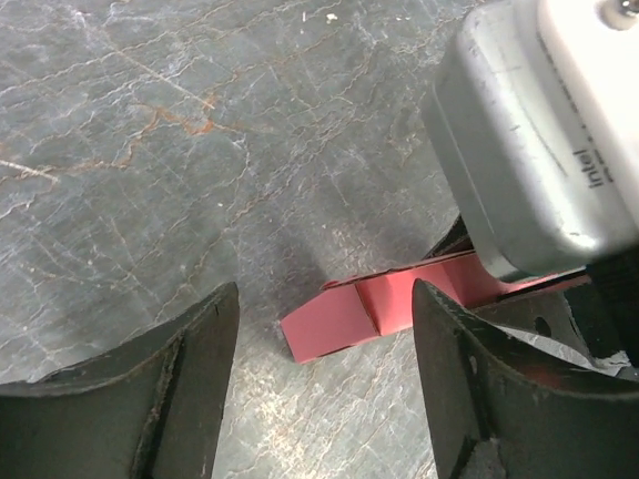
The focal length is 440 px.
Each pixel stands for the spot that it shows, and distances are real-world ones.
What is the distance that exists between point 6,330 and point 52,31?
14.6cm

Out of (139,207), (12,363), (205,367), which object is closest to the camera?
(205,367)

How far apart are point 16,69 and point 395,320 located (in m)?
0.208

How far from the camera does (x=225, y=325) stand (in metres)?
0.131

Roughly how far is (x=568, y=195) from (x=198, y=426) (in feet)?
0.306

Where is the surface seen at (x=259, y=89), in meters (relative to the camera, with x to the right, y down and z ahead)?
(-0.037, -0.091, 0.264)

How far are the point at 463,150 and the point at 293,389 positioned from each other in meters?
0.184

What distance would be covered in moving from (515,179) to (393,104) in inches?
10.36

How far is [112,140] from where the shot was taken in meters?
0.217

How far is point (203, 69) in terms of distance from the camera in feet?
0.819

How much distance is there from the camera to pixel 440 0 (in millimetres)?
370

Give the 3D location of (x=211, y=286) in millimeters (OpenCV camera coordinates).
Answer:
(-55, 24, 223)

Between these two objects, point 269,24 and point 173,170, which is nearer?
point 173,170

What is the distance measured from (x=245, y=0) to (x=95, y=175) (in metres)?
0.150

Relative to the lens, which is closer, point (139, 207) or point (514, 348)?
point (514, 348)

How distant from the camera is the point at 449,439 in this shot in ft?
0.345

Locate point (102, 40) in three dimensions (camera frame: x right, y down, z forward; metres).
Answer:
(-0.113, -0.104, 0.227)

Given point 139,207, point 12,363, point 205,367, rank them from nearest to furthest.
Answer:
point 205,367
point 12,363
point 139,207

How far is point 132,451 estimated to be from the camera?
0.232 feet

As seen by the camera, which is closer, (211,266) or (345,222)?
(211,266)

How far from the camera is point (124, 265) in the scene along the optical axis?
207mm

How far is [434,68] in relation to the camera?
13.52 inches

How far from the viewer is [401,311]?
6.66 inches
